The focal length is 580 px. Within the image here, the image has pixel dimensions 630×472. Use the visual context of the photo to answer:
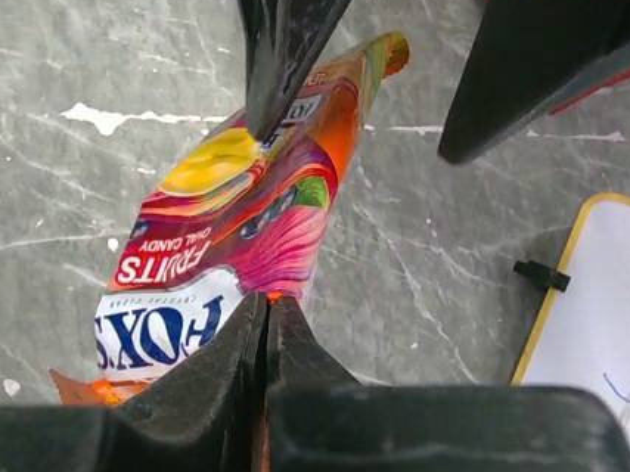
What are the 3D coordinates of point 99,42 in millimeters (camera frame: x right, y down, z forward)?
(-141, -127, 373)

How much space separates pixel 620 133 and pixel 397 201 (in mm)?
217

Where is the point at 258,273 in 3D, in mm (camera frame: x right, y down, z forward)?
(-15, 10, 158)

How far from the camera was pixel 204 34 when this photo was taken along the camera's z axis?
39.4 centimetres

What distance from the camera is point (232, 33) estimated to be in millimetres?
399

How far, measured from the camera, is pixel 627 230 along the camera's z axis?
43.5 cm

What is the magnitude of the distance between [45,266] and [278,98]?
26.2 centimetres

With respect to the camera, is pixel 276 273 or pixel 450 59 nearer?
pixel 276 273

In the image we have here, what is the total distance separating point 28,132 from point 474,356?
352 millimetres

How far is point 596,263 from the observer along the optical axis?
43.4 cm

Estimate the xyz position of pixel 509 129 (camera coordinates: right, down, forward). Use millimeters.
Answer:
(61, -34, 185)

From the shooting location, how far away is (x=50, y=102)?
1.189ft

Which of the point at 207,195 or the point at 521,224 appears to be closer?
the point at 207,195

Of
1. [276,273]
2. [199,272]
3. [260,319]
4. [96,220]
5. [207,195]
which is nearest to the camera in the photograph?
[260,319]

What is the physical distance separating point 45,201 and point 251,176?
22.3 centimetres

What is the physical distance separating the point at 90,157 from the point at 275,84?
0.253 metres

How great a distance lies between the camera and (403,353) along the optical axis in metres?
0.430

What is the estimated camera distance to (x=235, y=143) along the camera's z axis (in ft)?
0.698

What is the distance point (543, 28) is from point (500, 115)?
0.028 m

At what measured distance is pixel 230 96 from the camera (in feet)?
1.304

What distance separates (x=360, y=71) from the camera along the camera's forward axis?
195mm

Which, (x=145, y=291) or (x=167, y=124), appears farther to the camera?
(x=167, y=124)

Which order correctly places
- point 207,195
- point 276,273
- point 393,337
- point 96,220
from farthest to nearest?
point 393,337, point 96,220, point 207,195, point 276,273
